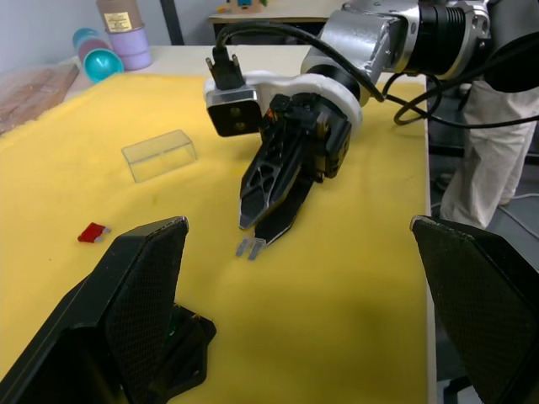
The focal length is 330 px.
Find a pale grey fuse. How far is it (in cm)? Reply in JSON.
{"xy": [250, 248], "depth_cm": 23.5}
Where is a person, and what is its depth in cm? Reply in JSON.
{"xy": [493, 151], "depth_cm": 94.8}
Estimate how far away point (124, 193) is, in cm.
30.5
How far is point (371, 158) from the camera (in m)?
0.313
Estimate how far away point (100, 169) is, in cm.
34.0
